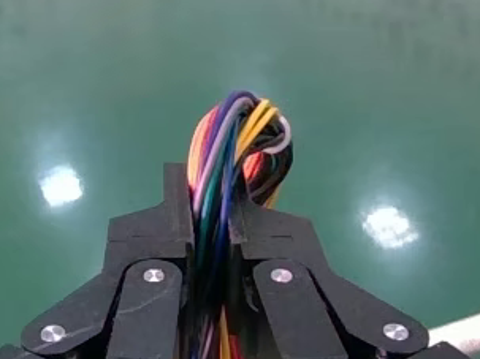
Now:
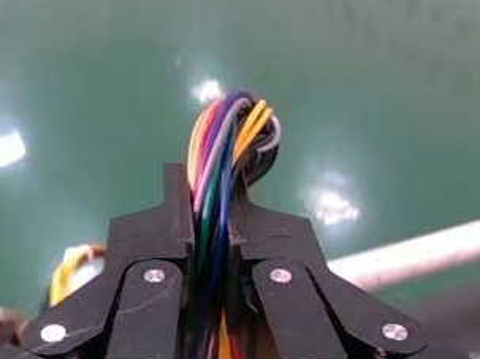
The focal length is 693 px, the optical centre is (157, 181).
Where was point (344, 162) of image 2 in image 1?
[397, 195]
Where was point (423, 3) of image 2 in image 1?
[471, 29]
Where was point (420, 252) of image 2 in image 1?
[457, 333]
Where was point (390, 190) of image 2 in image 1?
[443, 225]
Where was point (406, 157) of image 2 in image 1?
[459, 190]
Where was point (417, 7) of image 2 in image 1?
[465, 33]
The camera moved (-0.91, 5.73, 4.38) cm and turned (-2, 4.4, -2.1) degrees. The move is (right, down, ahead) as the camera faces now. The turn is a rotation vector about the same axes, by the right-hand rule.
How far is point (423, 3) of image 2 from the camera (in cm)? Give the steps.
Match in image 1: (471, 29)
Lens distortion: small
Without the rotation = (471, 29) rotated by (2, -4.4, 2.1) degrees = (417, 19)
Shift in y = 19 - 3 = 16 px
Pixels from centre = 19 - 181 = -162 px
Depth = (focal length · move down - pixels from centre · move ahead) / shift = (693 · 5.73 - (-162) · 4.38) / 16 = (3970.89 - (-709.56)) / 16 = 4680.45 / 16 = 292.5 cm
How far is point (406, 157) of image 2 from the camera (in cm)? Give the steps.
Match in image 1: (459, 190)
Lens distortion: small
Without the rotation = (459, 190) rotated by (2, -4.4, 2.1) degrees = (398, 176)
Shift in y = 176 - 157 = 19 px
Pixels from centre = 176 - 181 = -5 px
Depth = (focal length · move down - pixels from centre · move ahead) / shift = (693 · 5.73 - (-5) · 4.38) / 19 = (3970.89 - (-21.9)) / 19 = 3992.79 / 19 = 210.1 cm
